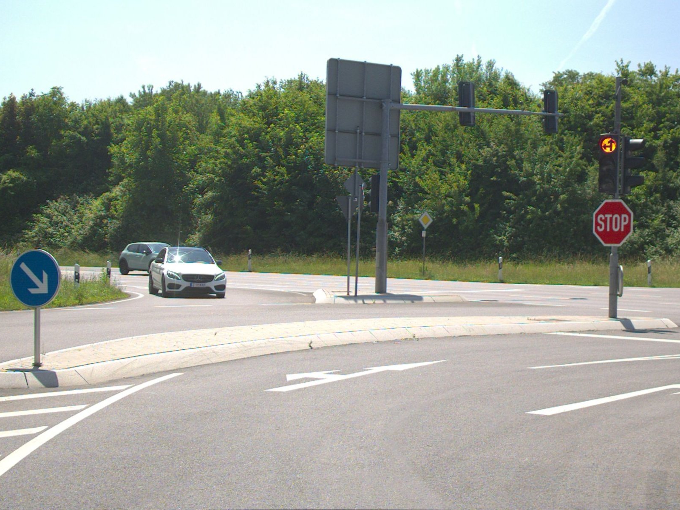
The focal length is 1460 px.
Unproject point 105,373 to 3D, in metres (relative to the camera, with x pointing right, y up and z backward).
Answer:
(-2.47, -1.24, -15.29)

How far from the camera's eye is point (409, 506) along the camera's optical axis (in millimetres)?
8162

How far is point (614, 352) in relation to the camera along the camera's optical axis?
20819 mm

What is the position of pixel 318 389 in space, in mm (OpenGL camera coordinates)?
(-220, -1354, -14728)

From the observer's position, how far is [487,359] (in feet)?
62.3

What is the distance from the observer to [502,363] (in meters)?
18.4

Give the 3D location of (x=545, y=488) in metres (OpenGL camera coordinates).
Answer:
(1.24, -1.40, -8.82)

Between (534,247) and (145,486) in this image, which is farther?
(534,247)

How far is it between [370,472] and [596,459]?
1.76 metres

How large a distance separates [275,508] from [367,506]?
1.71ft

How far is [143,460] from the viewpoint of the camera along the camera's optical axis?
32.0 ft

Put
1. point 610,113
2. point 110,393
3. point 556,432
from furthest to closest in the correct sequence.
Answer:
point 610,113 > point 110,393 > point 556,432

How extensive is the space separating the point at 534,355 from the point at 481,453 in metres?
9.78

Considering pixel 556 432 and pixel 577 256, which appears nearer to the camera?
pixel 556 432

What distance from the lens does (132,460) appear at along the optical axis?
9727 millimetres

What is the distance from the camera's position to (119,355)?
55.1 ft

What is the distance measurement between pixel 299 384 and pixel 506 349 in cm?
646

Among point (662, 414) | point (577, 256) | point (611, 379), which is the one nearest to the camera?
point (662, 414)

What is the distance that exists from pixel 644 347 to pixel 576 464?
40.8 ft

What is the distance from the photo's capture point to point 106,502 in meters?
8.19

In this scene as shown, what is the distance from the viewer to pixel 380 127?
41.8m

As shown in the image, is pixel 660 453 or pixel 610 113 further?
pixel 610 113

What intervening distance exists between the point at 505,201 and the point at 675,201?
873 centimetres
